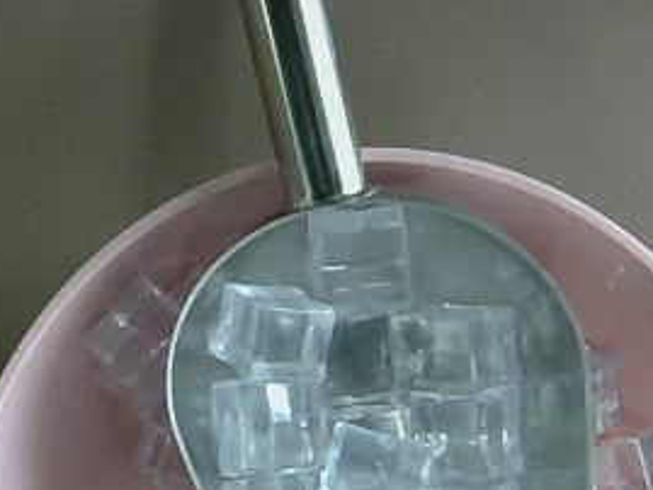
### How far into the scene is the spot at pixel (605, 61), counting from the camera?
38.1cm.

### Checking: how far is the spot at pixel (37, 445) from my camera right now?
28.6cm.

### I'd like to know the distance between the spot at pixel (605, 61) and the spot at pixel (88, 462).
21.1cm.

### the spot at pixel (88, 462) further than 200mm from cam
Yes.

